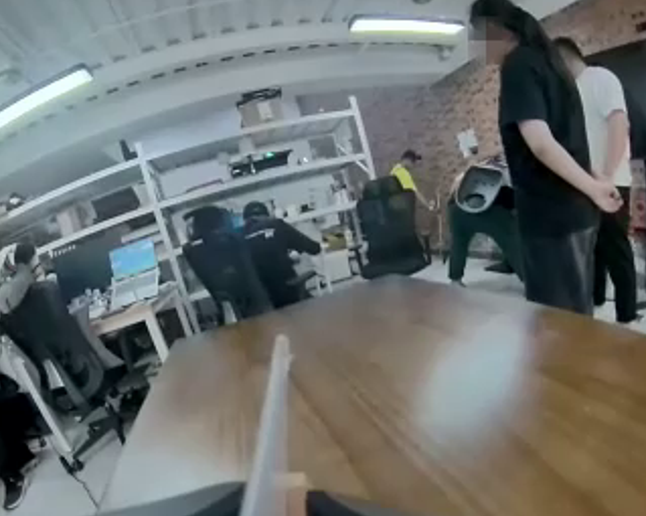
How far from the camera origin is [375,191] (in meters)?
2.674

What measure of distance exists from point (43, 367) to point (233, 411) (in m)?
1.577

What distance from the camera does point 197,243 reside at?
150.3cm

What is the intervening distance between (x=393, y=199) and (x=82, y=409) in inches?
103.55

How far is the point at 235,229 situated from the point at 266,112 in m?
1.654

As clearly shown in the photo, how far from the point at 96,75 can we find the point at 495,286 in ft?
13.992

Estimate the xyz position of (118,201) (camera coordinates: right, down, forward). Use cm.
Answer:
(-236.4, -76.5, 319.2)

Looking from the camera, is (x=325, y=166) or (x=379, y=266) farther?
(x=325, y=166)

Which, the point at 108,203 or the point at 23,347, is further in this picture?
the point at 108,203

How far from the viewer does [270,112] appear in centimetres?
266.0

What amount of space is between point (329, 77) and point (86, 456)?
4214mm

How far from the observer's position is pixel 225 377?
0.412 metres

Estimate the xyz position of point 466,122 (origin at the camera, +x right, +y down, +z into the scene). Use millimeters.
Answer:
(1873, -1810, 3885)

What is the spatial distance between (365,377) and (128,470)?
28.6cm

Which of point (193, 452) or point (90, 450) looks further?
point (90, 450)

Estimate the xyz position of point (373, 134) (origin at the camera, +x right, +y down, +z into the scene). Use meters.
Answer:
(0.964, -2.333, 5.809)

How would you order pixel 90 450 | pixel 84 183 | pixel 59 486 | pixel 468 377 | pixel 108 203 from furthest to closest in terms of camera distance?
pixel 108 203 → pixel 84 183 → pixel 90 450 → pixel 59 486 → pixel 468 377

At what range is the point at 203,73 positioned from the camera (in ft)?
9.709

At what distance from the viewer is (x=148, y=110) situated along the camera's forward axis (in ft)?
9.244

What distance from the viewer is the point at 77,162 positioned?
10.041 feet

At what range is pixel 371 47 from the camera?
11.672 feet

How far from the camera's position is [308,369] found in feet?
1.281

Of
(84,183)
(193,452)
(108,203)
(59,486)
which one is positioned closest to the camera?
(193,452)
